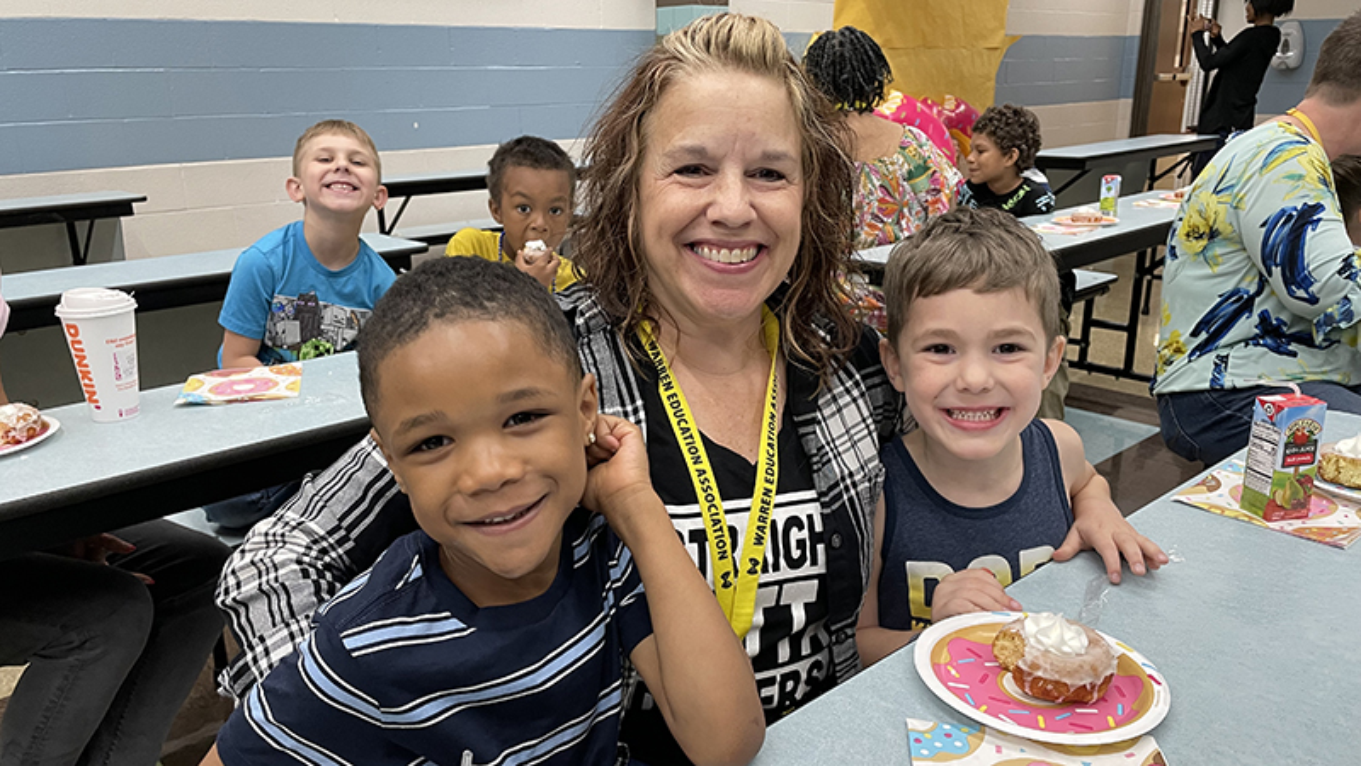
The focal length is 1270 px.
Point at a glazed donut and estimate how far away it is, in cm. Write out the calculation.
Pixel: (1055, 657)
Opposite edges: (994, 639), (1111, 678)
Size in pixels = √((1111 - 994)² + (678 - 639)²) = 123 px
Physical size ≈ 8.4 cm
Distance = focal length × physical size / size in pixels = 1270 × 8.4 / 123 = 86.7 cm
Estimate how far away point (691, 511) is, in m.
1.001
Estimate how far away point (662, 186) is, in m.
1.023
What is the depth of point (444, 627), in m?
0.837
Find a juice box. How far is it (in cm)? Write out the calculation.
Pixel: (1283, 455)
Opposite edges: (1269, 520), (1293, 394)
Size in pixels = √((1293 - 1269)² + (520 - 394)²) = 128 px
Physical size ≈ 11.5 cm
Distance = focal length × physical size / size in pixels = 1270 × 11.5 / 128 = 114.1 cm
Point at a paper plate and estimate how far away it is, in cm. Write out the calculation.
Pixel: (1026, 714)
Opposite edges: (914, 656), (1162, 717)
Size in pixels = √((1162 - 914)² + (717 - 656)²) = 255 px
Physical size ≈ 17.5 cm
Distance = focal length × physical size / size in pixels = 1270 × 17.5 / 255 = 87.2 cm
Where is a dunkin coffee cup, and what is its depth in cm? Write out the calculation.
Pixel: (102, 349)
Opposite edges: (89, 288), (118, 419)
Size in pixels = √((118 - 89)² + (419 - 288)²) = 134 px
Physical size ≈ 14.3 cm
Distance = focal length × physical size / size in pixels = 1270 × 14.3 / 134 = 135.5 cm
